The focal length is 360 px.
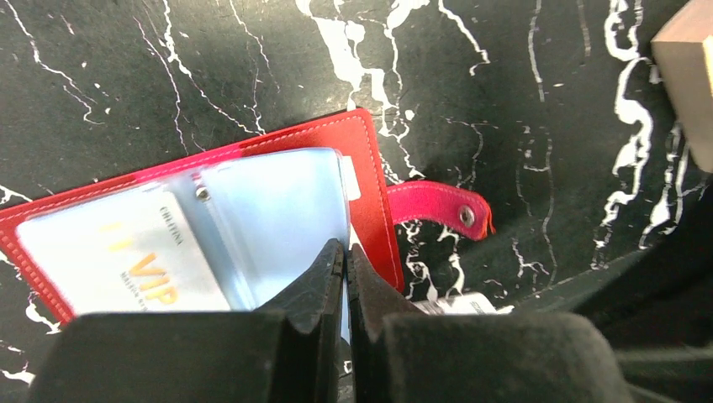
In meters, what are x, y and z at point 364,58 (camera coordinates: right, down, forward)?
(0.006, -0.062, 0.152)

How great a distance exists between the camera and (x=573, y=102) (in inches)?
7.33

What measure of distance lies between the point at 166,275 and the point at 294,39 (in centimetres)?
11.1

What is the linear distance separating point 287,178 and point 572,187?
16.7 centimetres

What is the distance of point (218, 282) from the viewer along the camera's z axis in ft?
0.530

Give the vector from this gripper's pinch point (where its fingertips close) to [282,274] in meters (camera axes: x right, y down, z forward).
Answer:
(-0.028, 0.014, 0.015)

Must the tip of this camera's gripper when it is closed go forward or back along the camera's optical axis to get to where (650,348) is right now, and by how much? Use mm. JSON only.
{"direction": "back", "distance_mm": 47}

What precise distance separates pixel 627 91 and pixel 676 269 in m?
0.129

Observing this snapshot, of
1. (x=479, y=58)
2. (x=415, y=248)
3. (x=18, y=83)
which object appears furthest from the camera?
(x=415, y=248)

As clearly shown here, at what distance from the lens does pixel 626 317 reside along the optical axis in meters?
0.114

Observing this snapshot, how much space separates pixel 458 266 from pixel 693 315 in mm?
122

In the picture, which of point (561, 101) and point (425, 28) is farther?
point (561, 101)

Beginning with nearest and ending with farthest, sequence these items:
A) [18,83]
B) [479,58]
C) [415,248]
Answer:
[18,83] → [479,58] → [415,248]

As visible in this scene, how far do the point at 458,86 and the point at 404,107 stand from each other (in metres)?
0.028

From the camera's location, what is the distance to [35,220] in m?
0.143

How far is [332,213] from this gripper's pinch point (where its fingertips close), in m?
0.015

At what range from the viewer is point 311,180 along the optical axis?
0.148 meters

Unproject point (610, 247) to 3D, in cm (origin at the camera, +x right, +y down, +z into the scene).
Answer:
(17.4, 2.8, 24.0)

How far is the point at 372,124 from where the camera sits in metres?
0.165

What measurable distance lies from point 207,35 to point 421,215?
12.2 centimetres

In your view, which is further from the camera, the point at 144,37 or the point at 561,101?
the point at 561,101

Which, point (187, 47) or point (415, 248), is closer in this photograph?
point (187, 47)

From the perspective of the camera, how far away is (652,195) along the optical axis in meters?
0.229

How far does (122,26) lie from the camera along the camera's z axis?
128 mm

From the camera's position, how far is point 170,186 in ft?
0.489

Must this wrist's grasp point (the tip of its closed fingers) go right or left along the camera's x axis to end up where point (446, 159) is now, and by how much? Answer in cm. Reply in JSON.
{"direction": "right", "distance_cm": 5.0}

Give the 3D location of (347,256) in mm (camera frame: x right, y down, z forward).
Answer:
(-1, 18, 127)
